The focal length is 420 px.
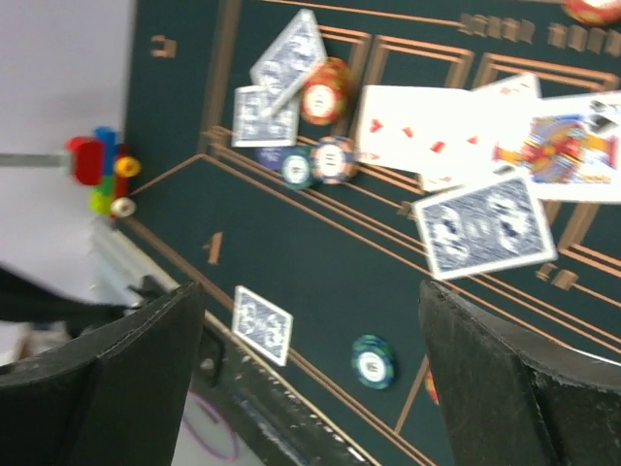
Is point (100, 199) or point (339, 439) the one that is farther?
point (100, 199)

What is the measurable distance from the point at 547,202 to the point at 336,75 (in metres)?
0.19

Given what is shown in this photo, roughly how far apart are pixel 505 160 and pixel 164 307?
0.26 m

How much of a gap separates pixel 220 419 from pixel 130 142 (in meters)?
0.42

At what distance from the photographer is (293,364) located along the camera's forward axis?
44.8 centimetres

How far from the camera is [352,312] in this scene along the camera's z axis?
388mm

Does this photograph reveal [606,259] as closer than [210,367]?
Yes

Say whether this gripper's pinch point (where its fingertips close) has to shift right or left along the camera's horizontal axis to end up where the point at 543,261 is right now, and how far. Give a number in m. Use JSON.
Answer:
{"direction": "right", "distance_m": 0.156}

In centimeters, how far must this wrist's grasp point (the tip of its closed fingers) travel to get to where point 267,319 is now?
33.0

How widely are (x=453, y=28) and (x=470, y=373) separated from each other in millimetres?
277

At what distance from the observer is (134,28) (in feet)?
1.95

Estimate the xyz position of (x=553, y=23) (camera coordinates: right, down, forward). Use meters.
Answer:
(0.151, -0.130, 0.260)

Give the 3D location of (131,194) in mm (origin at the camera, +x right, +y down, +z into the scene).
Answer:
(-275, -58, 647)

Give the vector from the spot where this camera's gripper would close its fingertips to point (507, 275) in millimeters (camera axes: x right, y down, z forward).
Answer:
(140, 2, 146)

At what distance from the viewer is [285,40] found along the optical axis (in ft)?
1.33

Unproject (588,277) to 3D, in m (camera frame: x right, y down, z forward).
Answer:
(0.174, 0.028, 0.261)

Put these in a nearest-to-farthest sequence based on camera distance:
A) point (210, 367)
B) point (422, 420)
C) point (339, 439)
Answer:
point (422, 420) < point (339, 439) < point (210, 367)

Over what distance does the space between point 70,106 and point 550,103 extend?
646mm

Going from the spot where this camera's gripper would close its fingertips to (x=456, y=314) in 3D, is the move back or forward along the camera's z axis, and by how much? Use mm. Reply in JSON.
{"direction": "back", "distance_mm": 36}

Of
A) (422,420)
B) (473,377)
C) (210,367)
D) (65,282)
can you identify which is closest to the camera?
(473,377)

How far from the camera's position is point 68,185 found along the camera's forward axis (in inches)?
27.09

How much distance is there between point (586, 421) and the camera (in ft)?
0.19

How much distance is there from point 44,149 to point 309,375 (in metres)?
0.53

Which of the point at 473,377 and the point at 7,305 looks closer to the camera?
the point at 473,377

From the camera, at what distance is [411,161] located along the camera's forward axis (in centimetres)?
33.4

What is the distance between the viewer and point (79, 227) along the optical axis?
730 millimetres

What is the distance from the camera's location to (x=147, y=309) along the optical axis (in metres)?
0.11
